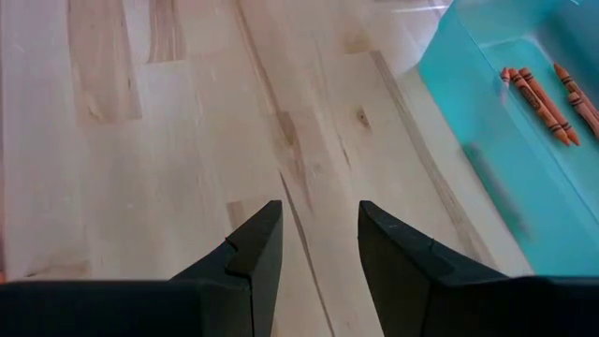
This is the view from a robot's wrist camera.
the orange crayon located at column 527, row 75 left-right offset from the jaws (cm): 22 to the right
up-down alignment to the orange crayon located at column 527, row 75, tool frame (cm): 4 up
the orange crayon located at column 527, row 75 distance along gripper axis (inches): 9
